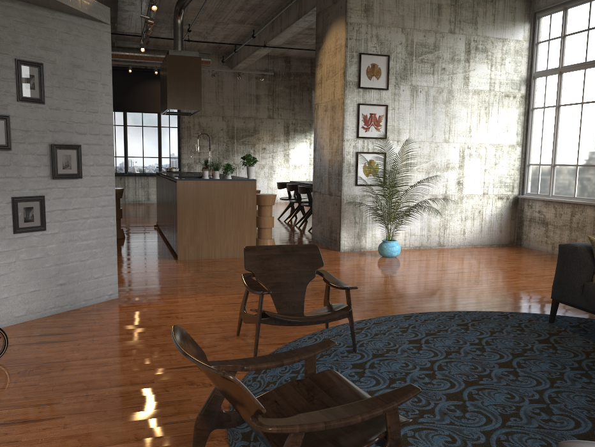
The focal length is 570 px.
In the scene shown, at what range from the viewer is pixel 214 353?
15.1 ft

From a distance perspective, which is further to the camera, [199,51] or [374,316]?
[199,51]

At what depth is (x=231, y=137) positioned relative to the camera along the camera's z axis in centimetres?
2028

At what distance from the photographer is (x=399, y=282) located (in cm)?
741

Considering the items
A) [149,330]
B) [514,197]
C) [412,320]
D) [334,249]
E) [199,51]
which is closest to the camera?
[149,330]

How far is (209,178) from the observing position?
8.95m

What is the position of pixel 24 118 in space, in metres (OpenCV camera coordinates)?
(-2.52, -0.97, 5.30)

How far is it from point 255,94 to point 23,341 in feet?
54.2

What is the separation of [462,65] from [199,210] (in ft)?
17.7

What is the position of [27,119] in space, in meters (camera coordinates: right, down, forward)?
(-2.51, -0.96, 5.32)

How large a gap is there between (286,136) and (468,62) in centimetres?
1121

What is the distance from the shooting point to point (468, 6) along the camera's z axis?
33.2ft

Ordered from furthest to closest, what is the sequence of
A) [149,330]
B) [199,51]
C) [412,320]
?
[199,51], [412,320], [149,330]

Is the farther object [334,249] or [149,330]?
[334,249]

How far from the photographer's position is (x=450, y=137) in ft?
33.8

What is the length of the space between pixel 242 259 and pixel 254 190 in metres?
1.13

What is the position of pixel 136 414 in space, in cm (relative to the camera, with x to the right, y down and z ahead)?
(-99, 118, 349)

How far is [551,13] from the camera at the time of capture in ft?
33.2

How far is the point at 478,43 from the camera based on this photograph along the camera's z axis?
1026 centimetres

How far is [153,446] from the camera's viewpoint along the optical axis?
122 inches

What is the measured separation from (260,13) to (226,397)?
13710 millimetres

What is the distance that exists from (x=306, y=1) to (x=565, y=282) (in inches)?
353
